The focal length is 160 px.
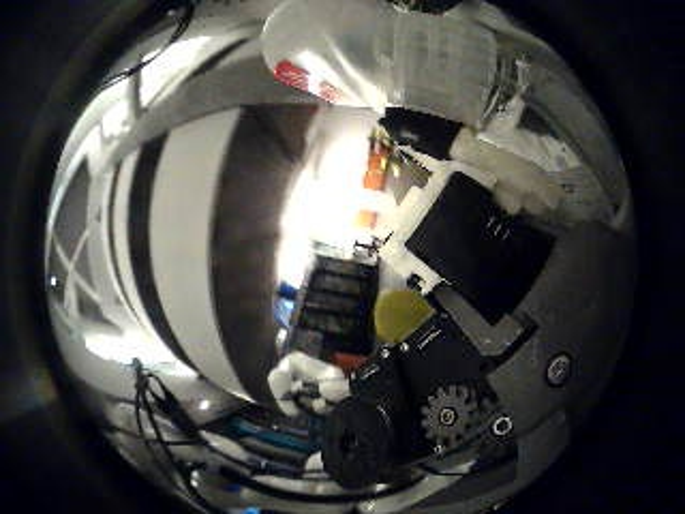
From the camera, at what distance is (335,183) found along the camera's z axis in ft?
17.657

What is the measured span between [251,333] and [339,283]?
2.350 metres

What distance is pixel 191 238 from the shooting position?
137.4cm

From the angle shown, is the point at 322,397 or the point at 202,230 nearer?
the point at 322,397

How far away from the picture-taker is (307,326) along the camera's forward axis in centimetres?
367.7

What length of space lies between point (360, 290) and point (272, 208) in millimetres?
2845

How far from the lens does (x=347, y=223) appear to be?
5826 mm

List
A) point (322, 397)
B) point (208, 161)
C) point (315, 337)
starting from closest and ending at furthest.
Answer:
point (322, 397) < point (208, 161) < point (315, 337)

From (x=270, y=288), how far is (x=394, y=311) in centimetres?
281.1

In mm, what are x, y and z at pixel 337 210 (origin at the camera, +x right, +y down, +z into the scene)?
(-133, -1505, 5691)

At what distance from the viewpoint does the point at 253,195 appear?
1.959 metres

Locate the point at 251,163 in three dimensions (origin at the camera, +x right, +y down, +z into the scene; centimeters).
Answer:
(-109.9, -110.1, 169.0)

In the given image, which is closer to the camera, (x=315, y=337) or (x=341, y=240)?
(x=315, y=337)

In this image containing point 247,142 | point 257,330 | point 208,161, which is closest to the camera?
point 208,161

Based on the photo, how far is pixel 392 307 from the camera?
1057 mm

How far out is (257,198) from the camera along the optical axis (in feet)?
6.846

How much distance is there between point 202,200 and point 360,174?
4964 millimetres

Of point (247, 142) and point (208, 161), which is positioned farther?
point (247, 142)

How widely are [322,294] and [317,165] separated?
4245mm

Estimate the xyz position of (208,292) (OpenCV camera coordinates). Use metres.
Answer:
(-1.503, 0.445, 1.503)

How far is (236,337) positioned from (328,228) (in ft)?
14.831

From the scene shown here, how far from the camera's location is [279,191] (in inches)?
104.02

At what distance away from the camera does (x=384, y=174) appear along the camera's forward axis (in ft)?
16.949
